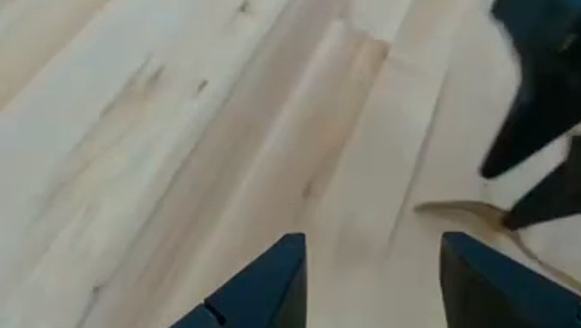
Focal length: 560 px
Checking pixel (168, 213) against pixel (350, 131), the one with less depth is pixel (168, 213).
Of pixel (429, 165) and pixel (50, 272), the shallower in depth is pixel (50, 272).
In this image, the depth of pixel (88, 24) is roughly 14 in.
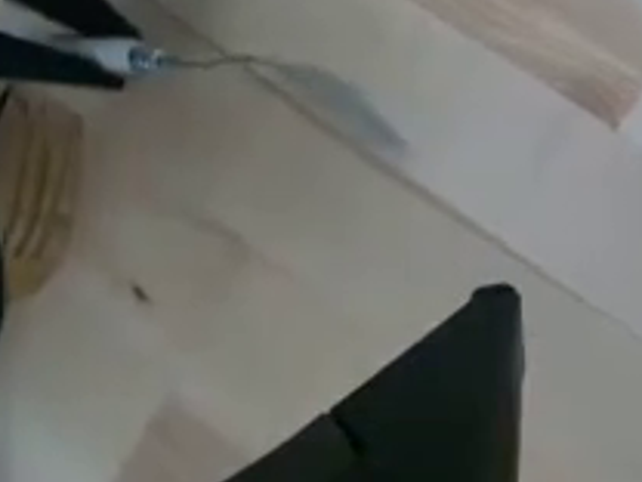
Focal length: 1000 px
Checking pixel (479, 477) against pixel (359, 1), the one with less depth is pixel (479, 477).
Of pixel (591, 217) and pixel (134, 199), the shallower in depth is pixel (591, 217).
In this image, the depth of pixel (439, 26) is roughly 11 in.
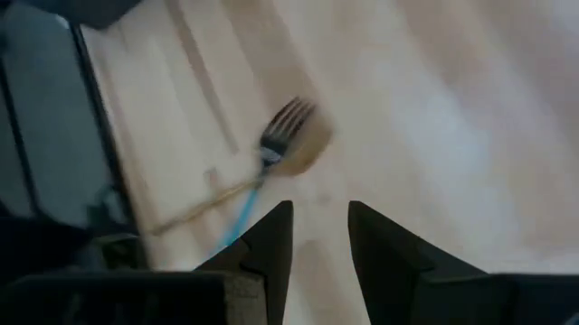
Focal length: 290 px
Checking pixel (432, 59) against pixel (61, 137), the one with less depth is pixel (432, 59).
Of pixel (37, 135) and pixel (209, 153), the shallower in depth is pixel (209, 153).
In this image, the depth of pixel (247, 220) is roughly 11 in.
